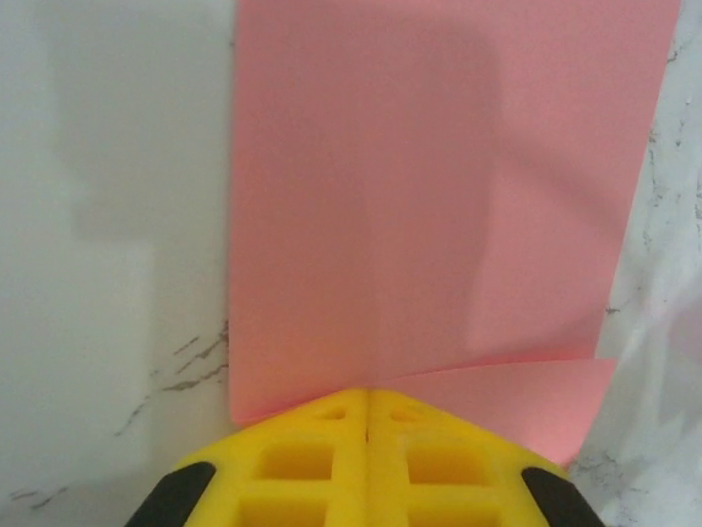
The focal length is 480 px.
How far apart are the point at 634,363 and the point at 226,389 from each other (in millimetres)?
126

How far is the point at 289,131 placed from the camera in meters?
0.072

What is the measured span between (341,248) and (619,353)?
102mm

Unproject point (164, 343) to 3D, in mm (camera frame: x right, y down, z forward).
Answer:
(-27, 12, 70)

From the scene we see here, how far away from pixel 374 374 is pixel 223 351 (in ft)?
0.100

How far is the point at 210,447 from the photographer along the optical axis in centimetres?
6.8

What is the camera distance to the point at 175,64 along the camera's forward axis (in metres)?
0.062

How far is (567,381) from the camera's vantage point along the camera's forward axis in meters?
0.127

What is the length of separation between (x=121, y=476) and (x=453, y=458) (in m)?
0.050

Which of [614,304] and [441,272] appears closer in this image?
[441,272]

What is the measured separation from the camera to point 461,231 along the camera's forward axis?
3.69 inches

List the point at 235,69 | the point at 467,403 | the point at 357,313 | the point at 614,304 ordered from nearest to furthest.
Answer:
the point at 235,69
the point at 357,313
the point at 467,403
the point at 614,304

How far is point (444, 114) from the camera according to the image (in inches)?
3.35

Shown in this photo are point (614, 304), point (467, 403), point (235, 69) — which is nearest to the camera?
point (235, 69)

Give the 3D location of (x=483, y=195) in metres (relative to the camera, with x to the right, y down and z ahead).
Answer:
(0.026, -0.013, 0.094)

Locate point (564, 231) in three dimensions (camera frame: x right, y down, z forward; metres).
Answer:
(0.050, -0.008, 0.110)

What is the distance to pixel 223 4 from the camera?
2.48 inches

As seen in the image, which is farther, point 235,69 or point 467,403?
point 467,403

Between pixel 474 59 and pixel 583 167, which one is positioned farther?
pixel 583 167

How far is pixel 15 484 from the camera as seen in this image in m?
0.065

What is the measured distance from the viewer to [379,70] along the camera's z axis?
3.01 inches

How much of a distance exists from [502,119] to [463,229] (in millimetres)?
23

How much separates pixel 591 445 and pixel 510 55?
117 mm
